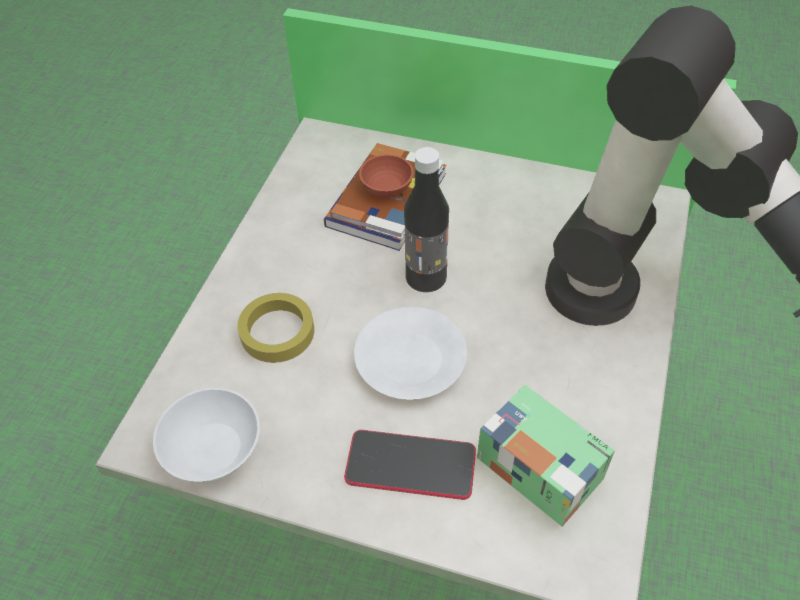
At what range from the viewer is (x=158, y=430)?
38.79 inches

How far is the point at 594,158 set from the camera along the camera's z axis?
1.289 meters

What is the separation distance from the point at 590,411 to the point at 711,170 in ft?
1.078

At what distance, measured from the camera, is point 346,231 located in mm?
1235

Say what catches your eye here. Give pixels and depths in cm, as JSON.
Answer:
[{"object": "box", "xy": [543, 454], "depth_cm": 91.7}, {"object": "bottle", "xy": [426, 226], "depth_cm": 105.6}]

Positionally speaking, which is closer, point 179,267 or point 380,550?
point 380,550

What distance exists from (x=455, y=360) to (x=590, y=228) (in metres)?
0.243

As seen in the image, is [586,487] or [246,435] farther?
[246,435]

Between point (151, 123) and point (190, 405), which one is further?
point (151, 123)

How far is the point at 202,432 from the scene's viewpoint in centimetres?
102.2

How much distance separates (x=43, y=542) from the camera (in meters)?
1.568

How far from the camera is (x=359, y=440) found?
1006 millimetres

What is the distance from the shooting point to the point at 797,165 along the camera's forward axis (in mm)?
2184

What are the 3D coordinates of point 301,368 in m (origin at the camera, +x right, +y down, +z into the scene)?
(-0.132, 0.092, 1.085)

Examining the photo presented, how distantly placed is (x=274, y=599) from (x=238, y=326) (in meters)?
0.645

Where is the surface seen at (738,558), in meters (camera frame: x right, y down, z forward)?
(0.633, 0.484, 1.519)

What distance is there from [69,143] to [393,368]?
1630 mm

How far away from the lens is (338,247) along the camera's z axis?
1220 mm
